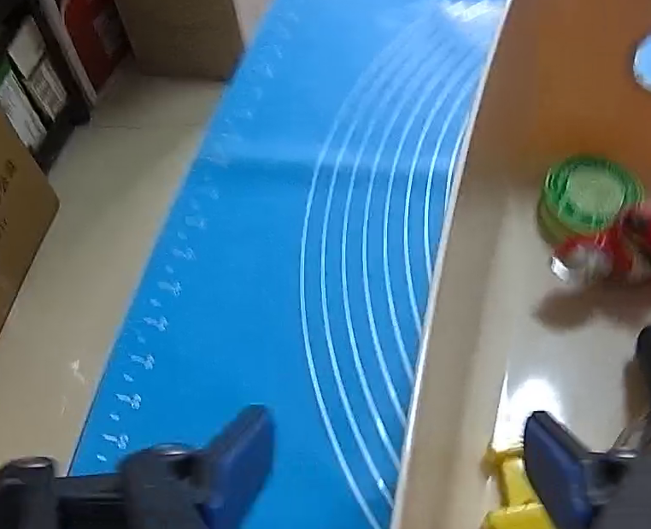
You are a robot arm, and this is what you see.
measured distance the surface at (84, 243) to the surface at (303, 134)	27 inches
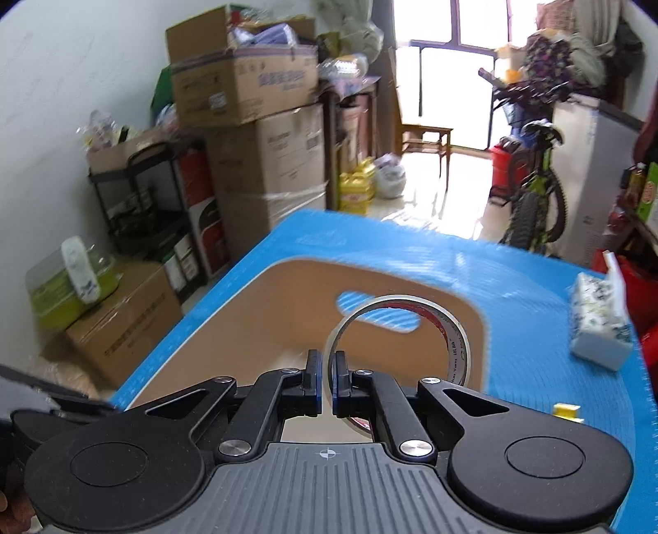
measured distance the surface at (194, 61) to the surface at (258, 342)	33 inches
